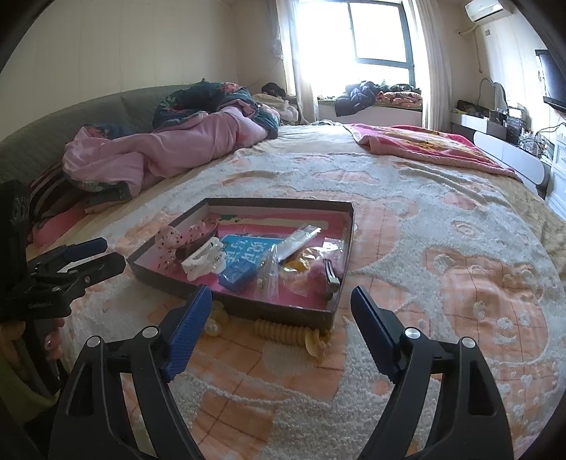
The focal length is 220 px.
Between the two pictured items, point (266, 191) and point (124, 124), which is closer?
point (266, 191)

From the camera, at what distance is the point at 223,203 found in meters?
0.43

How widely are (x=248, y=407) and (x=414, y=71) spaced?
3.79 m

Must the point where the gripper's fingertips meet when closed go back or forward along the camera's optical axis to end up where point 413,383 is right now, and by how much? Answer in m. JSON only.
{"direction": "back", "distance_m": 0.083}

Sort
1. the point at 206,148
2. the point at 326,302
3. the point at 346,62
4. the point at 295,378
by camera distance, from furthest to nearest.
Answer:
1. the point at 346,62
2. the point at 206,148
3. the point at 326,302
4. the point at 295,378

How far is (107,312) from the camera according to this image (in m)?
0.22

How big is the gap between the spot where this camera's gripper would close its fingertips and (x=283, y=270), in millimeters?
123

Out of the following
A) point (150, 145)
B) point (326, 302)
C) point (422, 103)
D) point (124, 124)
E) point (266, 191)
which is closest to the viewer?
point (326, 302)

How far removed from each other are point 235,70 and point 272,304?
3267 millimetres

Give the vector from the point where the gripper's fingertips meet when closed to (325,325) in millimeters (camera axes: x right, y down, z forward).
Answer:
(39, 45, 47)

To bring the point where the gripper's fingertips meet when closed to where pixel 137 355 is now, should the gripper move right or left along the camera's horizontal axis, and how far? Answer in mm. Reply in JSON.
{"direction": "left", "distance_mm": 54}

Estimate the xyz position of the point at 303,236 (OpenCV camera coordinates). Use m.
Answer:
(0.031, 0.005, 0.293)

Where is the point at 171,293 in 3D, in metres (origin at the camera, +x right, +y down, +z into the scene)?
(-0.143, 0.080, 0.251)

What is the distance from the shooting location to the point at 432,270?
23.7cm

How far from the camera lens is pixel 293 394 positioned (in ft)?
0.45

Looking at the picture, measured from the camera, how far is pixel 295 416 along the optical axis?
0.12 metres

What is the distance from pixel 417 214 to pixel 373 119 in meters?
2.53

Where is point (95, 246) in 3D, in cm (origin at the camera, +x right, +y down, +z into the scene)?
(-21.7, 1.7, 18.5)

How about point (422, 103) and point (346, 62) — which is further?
point (346, 62)

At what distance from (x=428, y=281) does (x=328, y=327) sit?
0.15 metres

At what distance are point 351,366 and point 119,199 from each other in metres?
0.86

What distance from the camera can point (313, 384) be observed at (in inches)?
5.66

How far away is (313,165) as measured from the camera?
651mm

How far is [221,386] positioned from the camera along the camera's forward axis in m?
0.15

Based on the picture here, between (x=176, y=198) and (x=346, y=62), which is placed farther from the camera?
(x=346, y=62)

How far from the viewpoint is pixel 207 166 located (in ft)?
2.67

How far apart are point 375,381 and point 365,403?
0.88 inches
